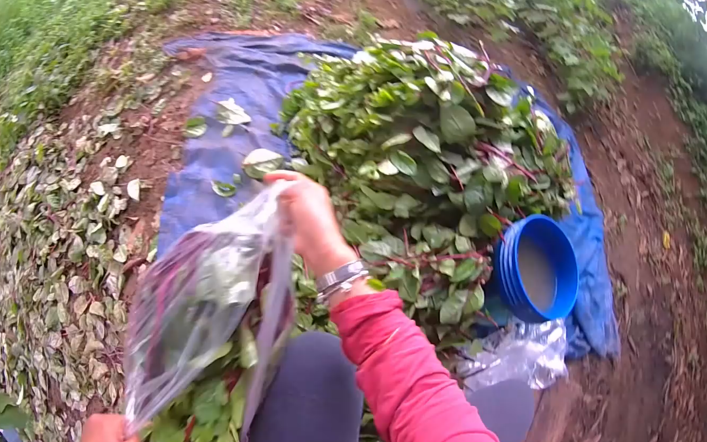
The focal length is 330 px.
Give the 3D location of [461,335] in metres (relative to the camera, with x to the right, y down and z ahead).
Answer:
(0.282, 0.295, 0.773)

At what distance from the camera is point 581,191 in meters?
1.499

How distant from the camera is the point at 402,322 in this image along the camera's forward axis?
32.6 cm

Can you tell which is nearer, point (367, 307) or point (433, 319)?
point (367, 307)

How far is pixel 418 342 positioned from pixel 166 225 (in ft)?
2.682

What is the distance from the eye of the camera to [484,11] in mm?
1582

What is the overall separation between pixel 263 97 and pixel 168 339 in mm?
950

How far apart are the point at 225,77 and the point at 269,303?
1020 millimetres

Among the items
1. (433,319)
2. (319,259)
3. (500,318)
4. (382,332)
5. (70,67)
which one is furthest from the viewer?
(70,67)

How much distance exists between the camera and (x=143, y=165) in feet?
3.037

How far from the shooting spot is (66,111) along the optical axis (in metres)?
1.053

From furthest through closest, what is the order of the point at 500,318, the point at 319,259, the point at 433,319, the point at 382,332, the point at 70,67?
the point at 70,67 > the point at 500,318 > the point at 433,319 > the point at 319,259 > the point at 382,332

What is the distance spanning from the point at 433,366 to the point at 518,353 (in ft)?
2.511

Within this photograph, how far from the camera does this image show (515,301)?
75.3 centimetres

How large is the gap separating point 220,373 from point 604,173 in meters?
2.251

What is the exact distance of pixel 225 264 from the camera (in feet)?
1.122

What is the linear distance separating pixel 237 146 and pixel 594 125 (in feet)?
7.802

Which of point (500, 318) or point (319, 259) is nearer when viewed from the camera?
point (319, 259)

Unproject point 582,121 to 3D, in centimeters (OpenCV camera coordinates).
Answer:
(158.7, -66.4, 175.2)

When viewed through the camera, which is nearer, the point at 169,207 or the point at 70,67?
the point at 169,207

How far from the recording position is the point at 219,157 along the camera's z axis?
0.920 m

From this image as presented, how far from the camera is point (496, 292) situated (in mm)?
805

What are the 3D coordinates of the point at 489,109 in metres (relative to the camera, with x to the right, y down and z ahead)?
(0.366, -0.292, 0.777)
